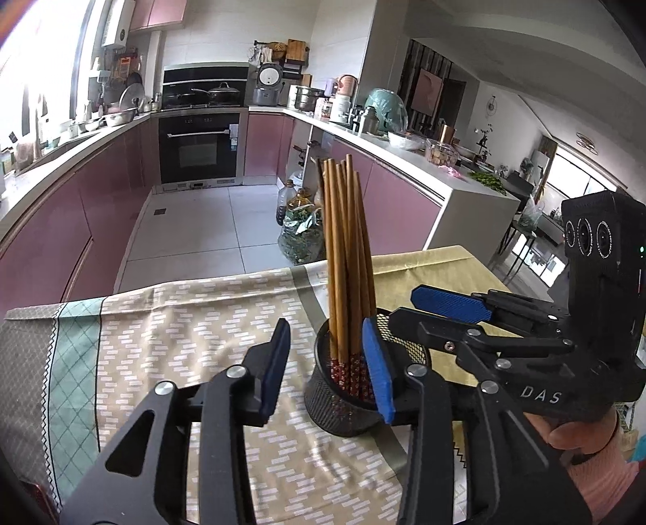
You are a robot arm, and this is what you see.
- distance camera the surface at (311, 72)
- 2044 mm
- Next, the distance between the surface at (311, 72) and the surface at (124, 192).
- 2099 mm
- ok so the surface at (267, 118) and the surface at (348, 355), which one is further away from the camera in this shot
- the surface at (267, 118)
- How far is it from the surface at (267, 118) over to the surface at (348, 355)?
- 2295 mm
